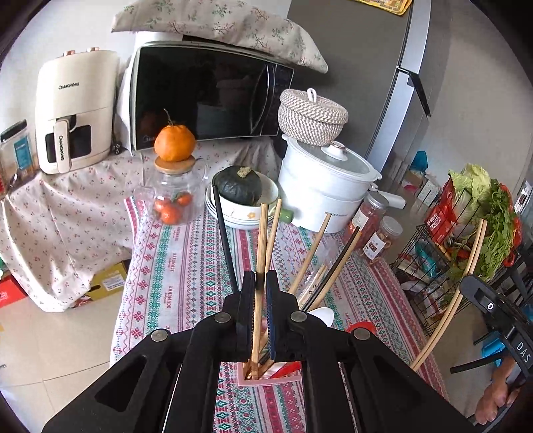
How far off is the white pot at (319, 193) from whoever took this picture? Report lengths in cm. Approximately 41.3 centimetres.
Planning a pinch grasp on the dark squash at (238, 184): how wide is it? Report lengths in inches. 4.3 inches
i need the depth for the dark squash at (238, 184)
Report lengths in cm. 39.9 centimetres.
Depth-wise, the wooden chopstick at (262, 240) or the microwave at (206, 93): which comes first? The wooden chopstick, by the look of it.
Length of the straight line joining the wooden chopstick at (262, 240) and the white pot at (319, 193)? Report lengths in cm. 30.7 centimetres
